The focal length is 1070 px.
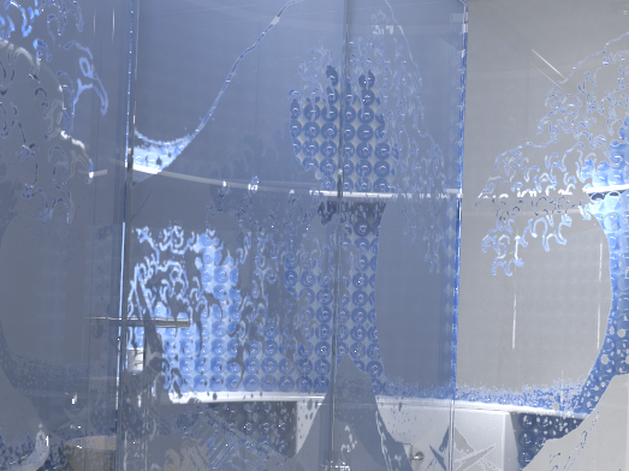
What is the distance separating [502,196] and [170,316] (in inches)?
78.4

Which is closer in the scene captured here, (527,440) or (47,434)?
(47,434)

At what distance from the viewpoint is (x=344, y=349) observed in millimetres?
3522

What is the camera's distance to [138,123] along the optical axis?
2.61 meters

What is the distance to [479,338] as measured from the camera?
4307mm

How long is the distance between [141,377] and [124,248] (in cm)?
32

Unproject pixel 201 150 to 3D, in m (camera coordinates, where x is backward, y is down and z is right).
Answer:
(-2.84, -0.22, -0.29)

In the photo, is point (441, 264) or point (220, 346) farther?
point (441, 264)

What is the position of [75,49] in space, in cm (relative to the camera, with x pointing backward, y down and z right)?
(-245, -41, -53)

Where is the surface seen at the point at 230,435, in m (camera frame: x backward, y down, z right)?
(-2.95, 0.55, -0.23)

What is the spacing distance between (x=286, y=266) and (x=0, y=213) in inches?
44.9

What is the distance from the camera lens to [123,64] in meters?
2.60

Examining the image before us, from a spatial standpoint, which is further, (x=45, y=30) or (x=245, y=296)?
(x=245, y=296)

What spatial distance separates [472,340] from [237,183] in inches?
66.1

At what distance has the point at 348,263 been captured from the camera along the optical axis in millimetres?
3546

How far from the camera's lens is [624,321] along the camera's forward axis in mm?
4035

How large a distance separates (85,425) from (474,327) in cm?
220

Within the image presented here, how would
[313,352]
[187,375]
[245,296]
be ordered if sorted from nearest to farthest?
[187,375]
[245,296]
[313,352]

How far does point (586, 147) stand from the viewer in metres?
4.17

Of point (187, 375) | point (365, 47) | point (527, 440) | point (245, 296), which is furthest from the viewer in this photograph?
point (527, 440)

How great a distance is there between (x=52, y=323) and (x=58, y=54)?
23.0 inches

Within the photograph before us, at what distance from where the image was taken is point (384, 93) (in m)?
3.80

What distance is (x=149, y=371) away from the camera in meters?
2.63
